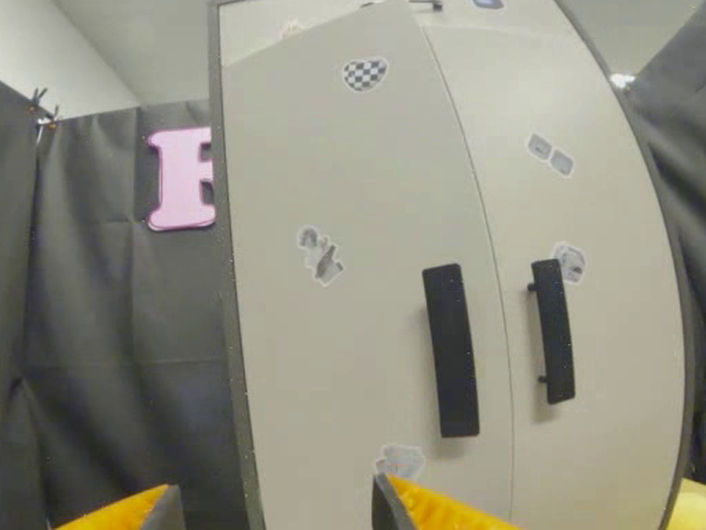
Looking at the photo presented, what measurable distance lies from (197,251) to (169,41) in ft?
7.30

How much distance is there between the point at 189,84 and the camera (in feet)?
9.45

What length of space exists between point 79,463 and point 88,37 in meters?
2.76

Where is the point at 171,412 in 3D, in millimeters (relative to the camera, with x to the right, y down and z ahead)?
(-400, 386, 887)

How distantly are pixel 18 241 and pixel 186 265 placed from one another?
1.583 ft

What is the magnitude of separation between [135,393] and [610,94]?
3.675 ft

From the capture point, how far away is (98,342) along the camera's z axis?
0.90 m

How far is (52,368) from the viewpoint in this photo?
850 mm

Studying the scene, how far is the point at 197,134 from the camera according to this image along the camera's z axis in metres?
1.16

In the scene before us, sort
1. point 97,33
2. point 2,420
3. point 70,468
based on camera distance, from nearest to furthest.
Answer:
point 2,420 < point 70,468 < point 97,33

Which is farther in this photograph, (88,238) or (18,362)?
(88,238)

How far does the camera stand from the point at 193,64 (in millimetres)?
2631

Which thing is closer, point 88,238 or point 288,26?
point 288,26

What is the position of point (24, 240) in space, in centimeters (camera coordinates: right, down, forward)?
(-86.9, -7.8, 93.4)

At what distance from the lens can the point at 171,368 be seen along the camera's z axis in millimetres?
921

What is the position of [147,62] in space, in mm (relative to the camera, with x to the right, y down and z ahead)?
(-1352, -1622, 2513)

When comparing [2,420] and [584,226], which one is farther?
[2,420]

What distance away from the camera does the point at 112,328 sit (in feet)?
3.03

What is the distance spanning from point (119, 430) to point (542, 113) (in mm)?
1072

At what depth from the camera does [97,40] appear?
7.032ft

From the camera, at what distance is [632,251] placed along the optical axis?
444 millimetres

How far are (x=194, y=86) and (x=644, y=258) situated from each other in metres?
3.27

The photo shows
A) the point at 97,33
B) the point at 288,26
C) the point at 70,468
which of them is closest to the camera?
the point at 288,26
